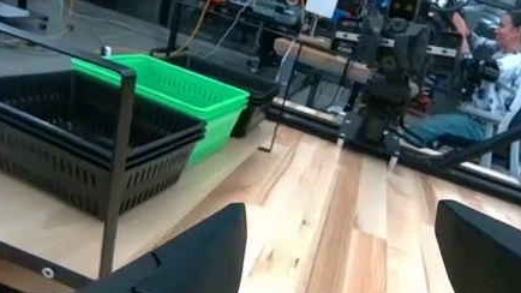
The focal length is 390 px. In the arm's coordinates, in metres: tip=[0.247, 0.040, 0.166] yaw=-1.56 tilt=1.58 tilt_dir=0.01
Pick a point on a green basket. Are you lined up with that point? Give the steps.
Green basket: at (172, 85)
Spot straight below the gripper: below the picture
Error right in the picture ≈ -0.158 m
Error up in the picture ≈ 0.379 m
Picture right, in the arm's axes = (cos(yaw), sin(yaw)) = (cos(-1.56), sin(-1.56)) = (0.011, -1.000)
Picture up, in the arm's axes = (-sin(yaw), cos(yaw)) = (1.000, 0.011)
Move = error right × picture right + error up × picture up = -0.158 × (0.011, -1.000) + 0.379 × (1.000, 0.011) = (0.377, 0.162) m
New position = tip + move = (0.247, 0.040) + (0.377, 0.162) = (0.624, 0.202) m
Length of the move = √(0.377² + 0.162²) = 0.410 m
Lined up (within 0.02 m)? 0.410 ≥ 0.02, so no
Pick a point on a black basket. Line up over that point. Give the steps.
Black basket: at (63, 103)
Spot straight below the gripper: below the picture
Error right in the picture ≈ -0.226 m
Error up in the picture ≈ 0.270 m
Picture right, in the arm's axes = (cos(yaw), sin(yaw)) = (cos(-1.56), sin(-1.56)) = (0.011, -1.000)
Picture up, in the arm's axes = (-sin(yaw), cos(yaw)) = (1.000, 0.011)
Move = error right × picture right + error up × picture up = -0.226 × (0.011, -1.000) + 0.270 × (1.000, 0.011) = (0.268, 0.229) m
New position = tip + move = (0.247, 0.040) + (0.268, 0.229) = (0.515, 0.269) m
Length of the move = √(0.268² + 0.229²) = 0.353 m
Already lined up (within 0.02 m)? 0.353 ≥ 0.02, so no
